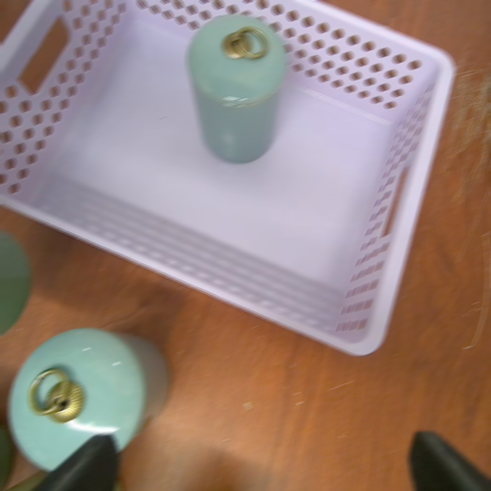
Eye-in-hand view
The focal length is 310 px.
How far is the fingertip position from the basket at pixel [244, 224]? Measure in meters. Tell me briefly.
0.234 metres in a straight line.
